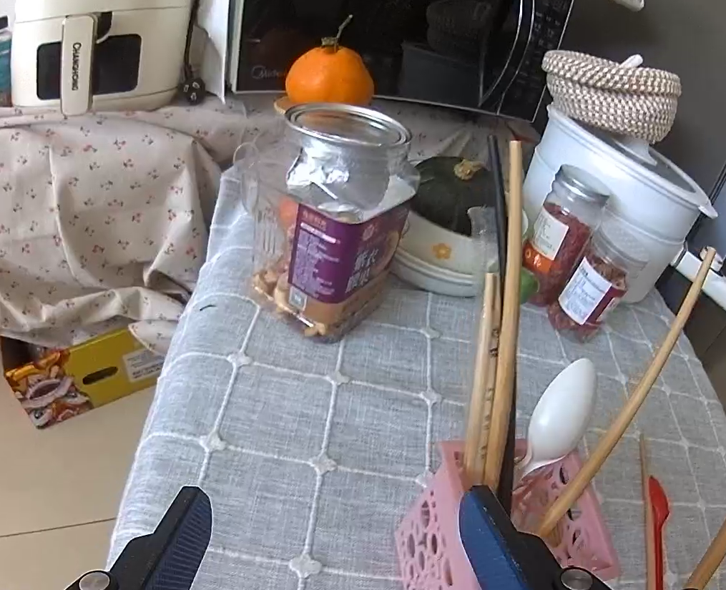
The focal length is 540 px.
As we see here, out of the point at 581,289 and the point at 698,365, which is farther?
the point at 698,365

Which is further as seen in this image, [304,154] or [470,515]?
[304,154]

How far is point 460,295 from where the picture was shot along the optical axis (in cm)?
41.6

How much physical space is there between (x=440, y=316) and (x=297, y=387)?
0.522ft

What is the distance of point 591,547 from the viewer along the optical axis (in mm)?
159

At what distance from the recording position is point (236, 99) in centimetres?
47.6

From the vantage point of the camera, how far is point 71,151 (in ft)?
1.35

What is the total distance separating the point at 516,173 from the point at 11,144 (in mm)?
541

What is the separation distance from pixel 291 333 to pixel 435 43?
42.6 centimetres

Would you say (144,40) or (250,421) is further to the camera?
(144,40)

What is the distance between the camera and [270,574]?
204mm

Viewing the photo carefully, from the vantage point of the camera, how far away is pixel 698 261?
0.45 metres

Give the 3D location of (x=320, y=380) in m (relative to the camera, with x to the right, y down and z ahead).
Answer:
(-0.031, 0.062, 0.318)

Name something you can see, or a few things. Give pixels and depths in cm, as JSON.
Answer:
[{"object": "pink perforated plastic holder", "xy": [440, 541], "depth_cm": 17.6}]

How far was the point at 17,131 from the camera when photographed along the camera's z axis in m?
0.39

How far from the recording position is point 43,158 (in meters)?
0.40

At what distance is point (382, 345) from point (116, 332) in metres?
0.40

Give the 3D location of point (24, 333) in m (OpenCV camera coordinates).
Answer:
(-0.468, 0.030, 0.480)
